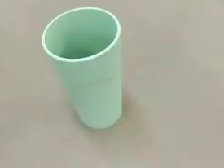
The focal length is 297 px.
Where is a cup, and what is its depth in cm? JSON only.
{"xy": [84, 67], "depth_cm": 30.5}
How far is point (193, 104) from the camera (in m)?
0.426
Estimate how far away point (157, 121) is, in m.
0.418
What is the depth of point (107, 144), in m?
0.409
